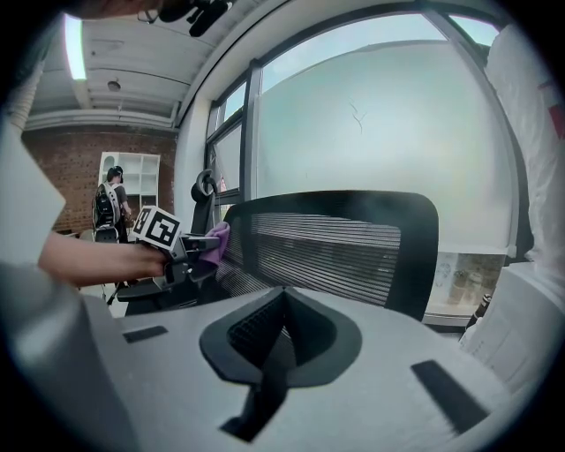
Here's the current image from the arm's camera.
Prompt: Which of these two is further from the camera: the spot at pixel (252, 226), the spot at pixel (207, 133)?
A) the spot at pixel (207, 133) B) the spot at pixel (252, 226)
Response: A)

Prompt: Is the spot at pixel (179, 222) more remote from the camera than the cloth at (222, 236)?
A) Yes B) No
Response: B)

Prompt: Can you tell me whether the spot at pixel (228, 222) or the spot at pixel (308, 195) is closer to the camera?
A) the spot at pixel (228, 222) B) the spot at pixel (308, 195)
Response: B)

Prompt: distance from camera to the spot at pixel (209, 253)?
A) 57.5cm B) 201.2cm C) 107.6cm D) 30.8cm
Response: D)

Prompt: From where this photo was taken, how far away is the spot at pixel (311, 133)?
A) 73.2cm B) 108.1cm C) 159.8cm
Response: A)

